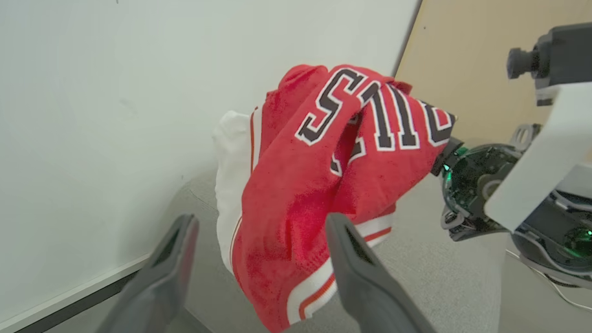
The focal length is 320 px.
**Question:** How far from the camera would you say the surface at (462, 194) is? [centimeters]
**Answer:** The depth is 20.2 centimeters.

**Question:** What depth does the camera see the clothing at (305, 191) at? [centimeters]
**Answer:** Maybe 17.0 centimeters.

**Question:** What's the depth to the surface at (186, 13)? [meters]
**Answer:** It's 0.582 meters away.

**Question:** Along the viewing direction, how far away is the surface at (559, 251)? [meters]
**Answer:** Its depth is about 0.183 meters.

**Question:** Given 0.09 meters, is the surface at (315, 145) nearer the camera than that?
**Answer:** No.

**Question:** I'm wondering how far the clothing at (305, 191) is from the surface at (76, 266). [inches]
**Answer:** My estimate is 23.6 inches.

